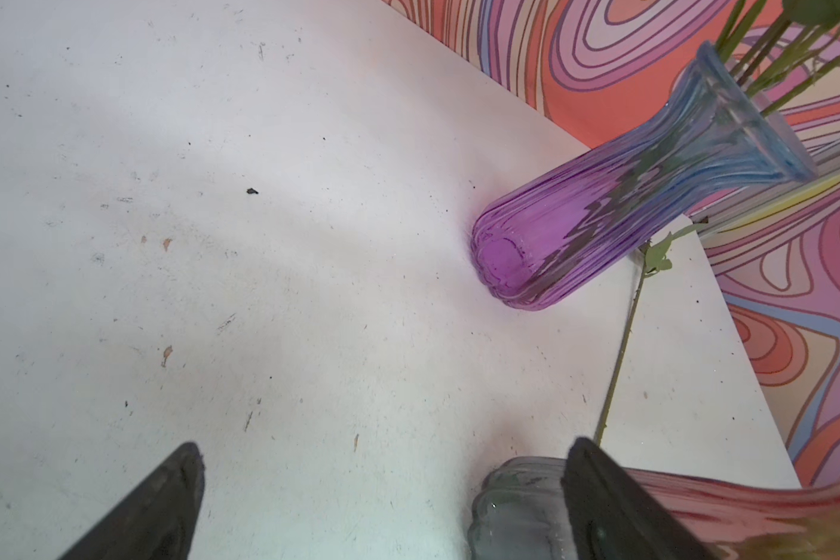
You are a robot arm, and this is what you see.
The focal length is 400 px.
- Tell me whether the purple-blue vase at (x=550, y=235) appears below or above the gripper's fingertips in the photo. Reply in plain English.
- The purple-blue vase at (x=550, y=235) appears above the gripper's fingertips in the photo.
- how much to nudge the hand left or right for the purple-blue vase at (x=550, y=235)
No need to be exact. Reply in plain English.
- From here, 6 inches right.
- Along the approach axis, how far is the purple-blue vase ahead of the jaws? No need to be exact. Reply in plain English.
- That'd be 9 inches.
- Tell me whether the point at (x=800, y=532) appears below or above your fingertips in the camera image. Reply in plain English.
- The point at (x=800, y=532) appears below the fingertips in the camera image.
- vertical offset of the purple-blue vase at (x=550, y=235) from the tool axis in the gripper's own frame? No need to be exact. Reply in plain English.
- Move the gripper 2 inches down.
